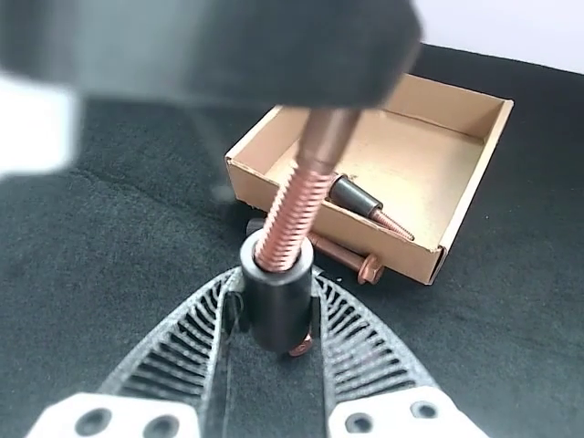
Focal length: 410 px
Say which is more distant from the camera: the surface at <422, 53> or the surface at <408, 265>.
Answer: The surface at <422, 53>
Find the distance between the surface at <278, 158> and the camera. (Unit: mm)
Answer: 346mm
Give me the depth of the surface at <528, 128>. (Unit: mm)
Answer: 356mm
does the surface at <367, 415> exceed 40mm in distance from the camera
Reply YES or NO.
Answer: YES
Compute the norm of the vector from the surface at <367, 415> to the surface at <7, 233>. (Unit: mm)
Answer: 326mm
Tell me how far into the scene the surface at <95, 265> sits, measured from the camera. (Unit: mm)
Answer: 282mm
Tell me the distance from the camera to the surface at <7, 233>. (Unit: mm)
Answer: 306mm
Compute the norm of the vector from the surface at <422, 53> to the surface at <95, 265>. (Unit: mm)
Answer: 380mm
